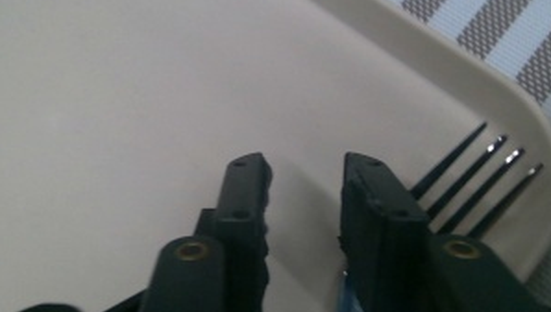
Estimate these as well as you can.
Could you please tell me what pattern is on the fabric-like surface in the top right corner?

Woven light and dark stripes

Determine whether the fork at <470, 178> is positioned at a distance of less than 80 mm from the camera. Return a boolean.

False

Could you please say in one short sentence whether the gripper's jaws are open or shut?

The gripper's jaws are open, with a gap between them.

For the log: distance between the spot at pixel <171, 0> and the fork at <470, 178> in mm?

120 mm.

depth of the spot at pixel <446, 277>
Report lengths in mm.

61 mm.

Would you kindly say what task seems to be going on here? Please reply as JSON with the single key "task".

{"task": "picking up or placing a fork on a tray"}

